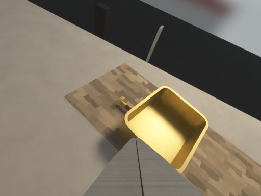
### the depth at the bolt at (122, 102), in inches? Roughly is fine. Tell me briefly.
The bolt at (122, 102) has a depth from the camera of 14 inches.

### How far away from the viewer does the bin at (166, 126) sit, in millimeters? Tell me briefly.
The bin at (166, 126) is at a depth of 354 millimeters.

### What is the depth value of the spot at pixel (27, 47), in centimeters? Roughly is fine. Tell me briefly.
Measured from the camera, the spot at pixel (27, 47) is 41 centimeters away.

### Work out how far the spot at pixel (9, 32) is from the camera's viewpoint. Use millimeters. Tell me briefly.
The spot at pixel (9, 32) is at a depth of 427 millimeters.

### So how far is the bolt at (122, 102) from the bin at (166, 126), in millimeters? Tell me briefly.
The estimated distance from the bin at (166, 126) to the bolt at (122, 102) is 142 millimeters.

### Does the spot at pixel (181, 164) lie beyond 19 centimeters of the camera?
Yes

